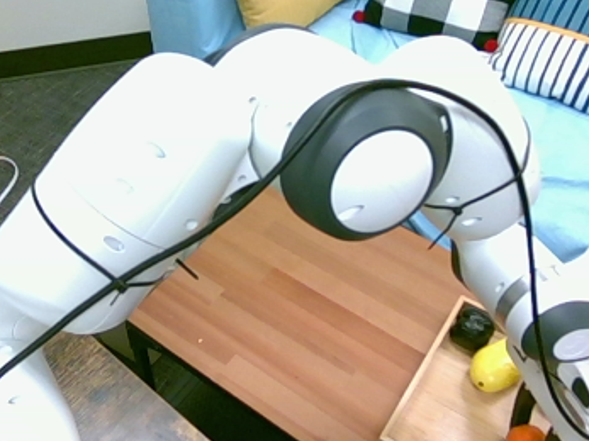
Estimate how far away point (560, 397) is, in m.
0.80
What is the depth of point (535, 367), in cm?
85.2
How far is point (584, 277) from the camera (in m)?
0.68
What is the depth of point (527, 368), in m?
0.87
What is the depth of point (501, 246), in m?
0.74
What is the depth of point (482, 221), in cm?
53.6
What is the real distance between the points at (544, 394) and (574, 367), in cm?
10.2
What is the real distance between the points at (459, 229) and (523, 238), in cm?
23.5
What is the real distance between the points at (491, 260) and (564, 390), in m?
0.20
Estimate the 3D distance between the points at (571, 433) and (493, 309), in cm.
19.1
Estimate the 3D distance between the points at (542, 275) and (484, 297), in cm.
6.9
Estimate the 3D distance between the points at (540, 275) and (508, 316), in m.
0.05
